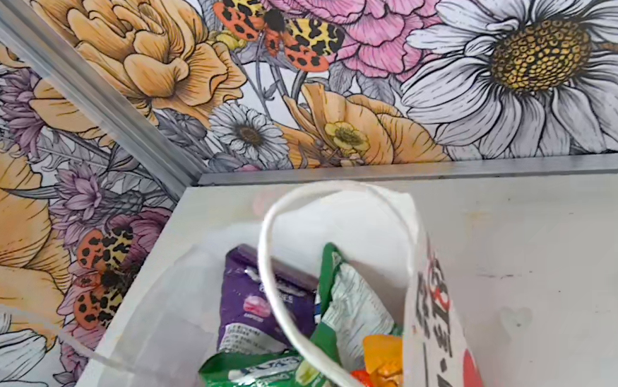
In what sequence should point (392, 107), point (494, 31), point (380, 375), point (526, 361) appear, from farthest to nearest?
point (392, 107)
point (494, 31)
point (526, 361)
point (380, 375)

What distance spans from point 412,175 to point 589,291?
27.8cm

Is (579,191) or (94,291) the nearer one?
(579,191)

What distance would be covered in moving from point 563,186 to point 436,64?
191 millimetres

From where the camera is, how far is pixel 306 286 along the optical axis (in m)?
0.327

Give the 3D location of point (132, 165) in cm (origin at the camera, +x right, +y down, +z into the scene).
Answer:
(-27.1, -3.9, 86.5)

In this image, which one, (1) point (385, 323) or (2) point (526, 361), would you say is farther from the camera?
(2) point (526, 361)

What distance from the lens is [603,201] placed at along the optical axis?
44.9cm

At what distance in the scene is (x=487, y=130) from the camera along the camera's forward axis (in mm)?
551

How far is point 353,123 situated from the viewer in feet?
2.110

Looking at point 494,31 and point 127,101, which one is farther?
point 127,101

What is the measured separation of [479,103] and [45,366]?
0.677 meters

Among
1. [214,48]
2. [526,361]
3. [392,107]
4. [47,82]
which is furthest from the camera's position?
[47,82]

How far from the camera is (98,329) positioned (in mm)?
811

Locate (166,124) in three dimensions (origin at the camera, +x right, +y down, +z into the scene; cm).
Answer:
(-21.2, -10.0, 83.4)

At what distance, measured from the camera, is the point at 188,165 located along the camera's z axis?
2.948 feet

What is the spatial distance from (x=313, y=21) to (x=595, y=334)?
416 mm

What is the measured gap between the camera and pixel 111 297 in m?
0.830

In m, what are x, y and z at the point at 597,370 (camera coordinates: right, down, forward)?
(0.253, 0.146, 0.366)

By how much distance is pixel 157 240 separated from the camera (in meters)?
0.832

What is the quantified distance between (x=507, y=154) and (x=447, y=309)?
1.208 feet

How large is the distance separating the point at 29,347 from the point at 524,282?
66.2cm

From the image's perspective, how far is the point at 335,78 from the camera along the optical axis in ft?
1.938
